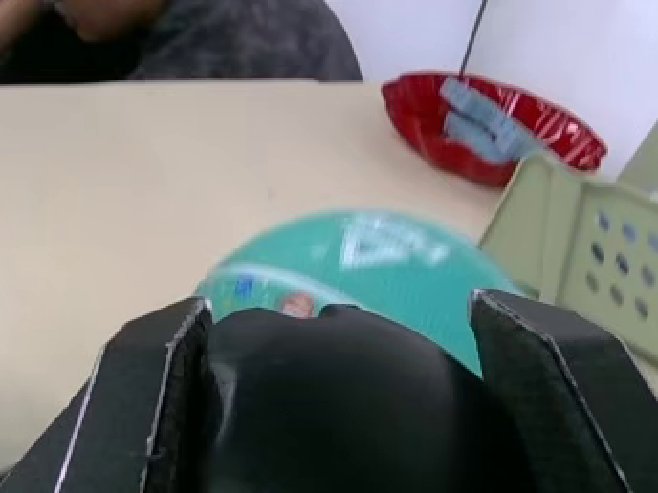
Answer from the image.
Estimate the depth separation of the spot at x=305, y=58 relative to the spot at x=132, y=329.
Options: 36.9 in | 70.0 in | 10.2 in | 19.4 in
36.9 in
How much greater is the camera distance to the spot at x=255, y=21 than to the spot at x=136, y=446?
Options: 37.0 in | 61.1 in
37.0 in
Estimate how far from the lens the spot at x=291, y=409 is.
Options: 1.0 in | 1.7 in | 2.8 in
2.8 in
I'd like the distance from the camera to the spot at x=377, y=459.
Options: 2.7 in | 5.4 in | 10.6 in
2.7 in
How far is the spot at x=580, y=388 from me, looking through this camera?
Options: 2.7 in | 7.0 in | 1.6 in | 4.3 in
2.7 in
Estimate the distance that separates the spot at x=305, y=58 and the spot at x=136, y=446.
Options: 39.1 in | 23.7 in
39.1 in
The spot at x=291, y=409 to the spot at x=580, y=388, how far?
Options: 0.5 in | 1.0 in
1.0 in
